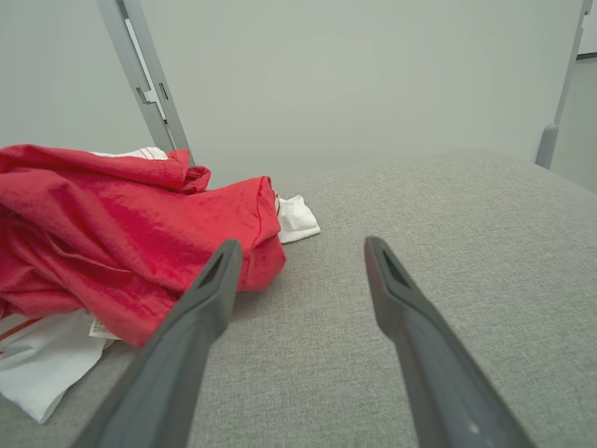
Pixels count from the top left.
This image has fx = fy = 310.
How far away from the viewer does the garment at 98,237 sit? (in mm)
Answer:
191 millimeters
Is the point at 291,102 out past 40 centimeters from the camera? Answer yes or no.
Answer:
yes
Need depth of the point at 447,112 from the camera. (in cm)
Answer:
75.2 centimeters
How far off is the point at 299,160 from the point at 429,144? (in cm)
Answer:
33.3 centimeters
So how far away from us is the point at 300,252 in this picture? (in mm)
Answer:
295 millimeters
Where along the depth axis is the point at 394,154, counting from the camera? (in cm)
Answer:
79.1 centimeters
